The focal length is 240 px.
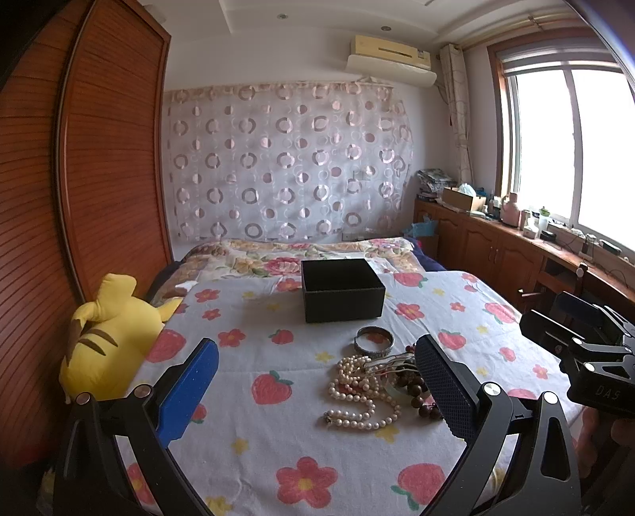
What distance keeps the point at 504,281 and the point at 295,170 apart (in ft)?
6.10

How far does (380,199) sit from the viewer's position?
2204 mm

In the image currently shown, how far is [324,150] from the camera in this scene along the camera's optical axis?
1.98 m

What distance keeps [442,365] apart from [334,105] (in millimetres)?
2294

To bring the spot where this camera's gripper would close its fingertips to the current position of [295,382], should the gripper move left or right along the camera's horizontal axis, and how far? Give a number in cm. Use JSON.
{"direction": "left", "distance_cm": 2.7}

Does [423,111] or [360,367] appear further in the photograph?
[423,111]

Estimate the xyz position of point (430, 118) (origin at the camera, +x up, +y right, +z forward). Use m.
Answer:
(1.540, 1.147, 1.947)

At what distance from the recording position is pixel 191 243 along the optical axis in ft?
6.96

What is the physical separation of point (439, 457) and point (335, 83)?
2.43 meters

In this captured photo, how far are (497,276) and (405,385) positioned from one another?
1505 millimetres

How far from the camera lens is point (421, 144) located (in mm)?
2052

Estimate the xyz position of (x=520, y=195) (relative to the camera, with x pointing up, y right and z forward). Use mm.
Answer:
(540, 1475, 1259)

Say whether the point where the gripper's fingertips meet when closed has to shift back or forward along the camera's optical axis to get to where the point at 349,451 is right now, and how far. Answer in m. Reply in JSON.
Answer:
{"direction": "forward", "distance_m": 0.058}

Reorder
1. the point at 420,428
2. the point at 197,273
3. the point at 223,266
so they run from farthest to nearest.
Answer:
the point at 223,266 > the point at 197,273 > the point at 420,428

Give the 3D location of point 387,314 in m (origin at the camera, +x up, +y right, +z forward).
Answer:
(-0.077, 0.122, 0.407)

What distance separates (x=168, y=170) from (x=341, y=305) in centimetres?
222.4

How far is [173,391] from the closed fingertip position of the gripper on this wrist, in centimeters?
8.2

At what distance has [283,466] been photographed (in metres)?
0.17

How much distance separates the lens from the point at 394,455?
7.01 inches

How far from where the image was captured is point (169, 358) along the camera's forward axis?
0.953 feet

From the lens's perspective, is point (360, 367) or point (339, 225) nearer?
point (360, 367)

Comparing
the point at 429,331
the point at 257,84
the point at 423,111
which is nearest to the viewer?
the point at 429,331

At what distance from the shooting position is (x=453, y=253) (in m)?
1.76

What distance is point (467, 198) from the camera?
5.176 feet

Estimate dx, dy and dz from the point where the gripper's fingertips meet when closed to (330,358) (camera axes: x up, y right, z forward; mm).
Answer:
(-84, 17, 184)

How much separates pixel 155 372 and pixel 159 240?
43.00 inches
